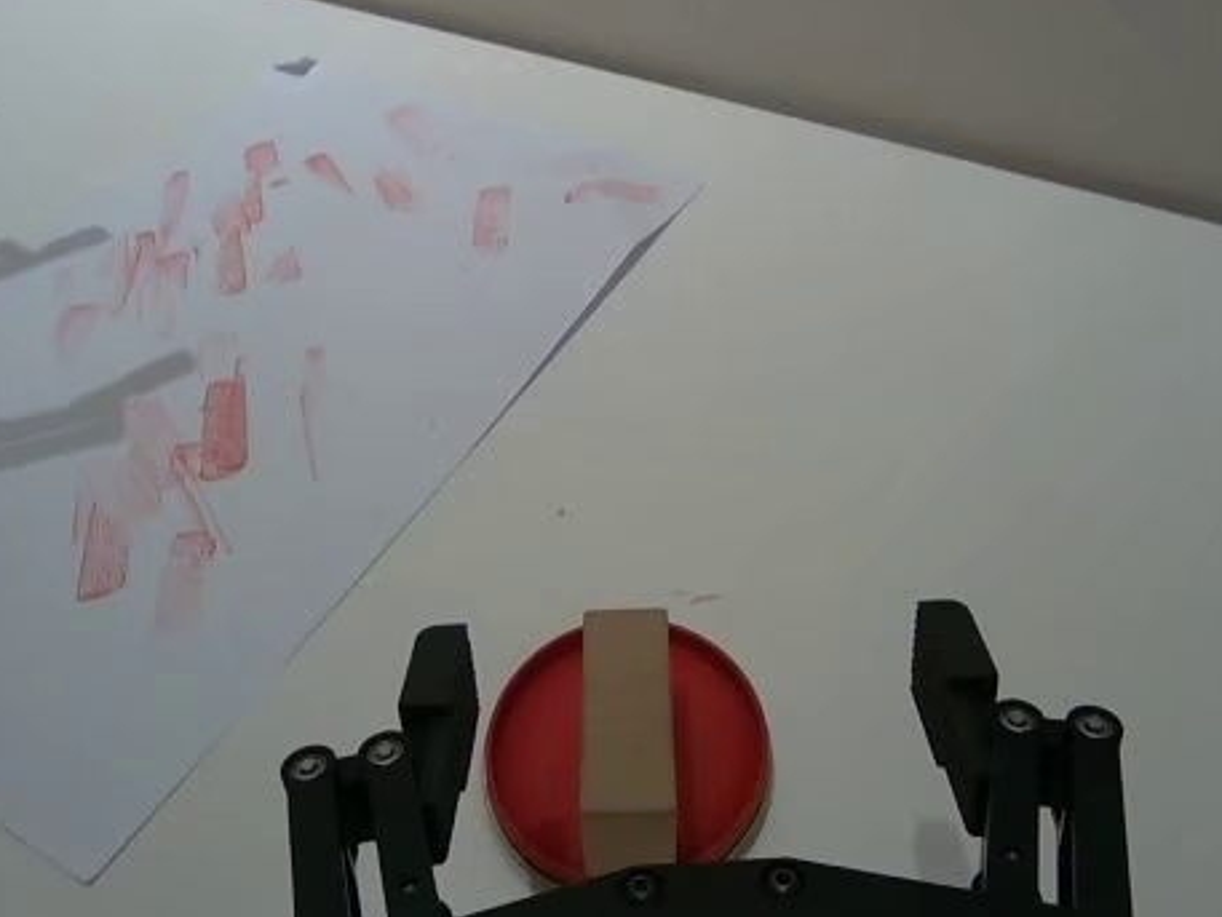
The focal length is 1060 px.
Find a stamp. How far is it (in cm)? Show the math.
Position in the image: (627, 733)
Edge pixels: (581, 743), (675, 743)
Size in pixels = 675 - 581 = 94 px
Actual size ≈ 1.8 cm
Depth = focal length × actual size / size in pixels = 1060 × 1.8 / 94 = 20.3 cm
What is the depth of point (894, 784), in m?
0.247
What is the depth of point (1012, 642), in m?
0.273
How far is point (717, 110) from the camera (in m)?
0.443
